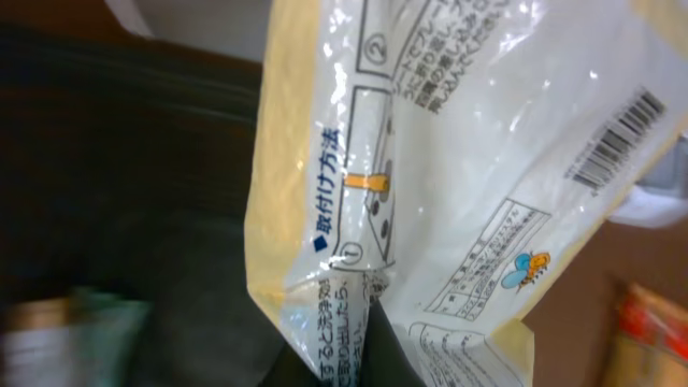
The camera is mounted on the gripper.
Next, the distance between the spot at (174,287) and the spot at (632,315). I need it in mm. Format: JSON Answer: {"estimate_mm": 590}
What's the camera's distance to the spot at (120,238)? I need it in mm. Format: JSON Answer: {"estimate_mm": 415}
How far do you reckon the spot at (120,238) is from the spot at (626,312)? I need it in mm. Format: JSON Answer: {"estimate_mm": 662}
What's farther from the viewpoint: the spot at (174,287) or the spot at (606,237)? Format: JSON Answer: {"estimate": "spot at (606,237)"}
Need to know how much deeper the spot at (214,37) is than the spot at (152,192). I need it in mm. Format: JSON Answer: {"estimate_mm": 137}
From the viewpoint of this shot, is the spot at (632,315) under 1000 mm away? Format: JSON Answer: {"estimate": true}
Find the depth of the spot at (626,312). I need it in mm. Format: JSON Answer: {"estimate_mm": 470}
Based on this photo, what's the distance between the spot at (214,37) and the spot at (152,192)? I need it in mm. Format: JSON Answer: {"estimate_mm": 293}
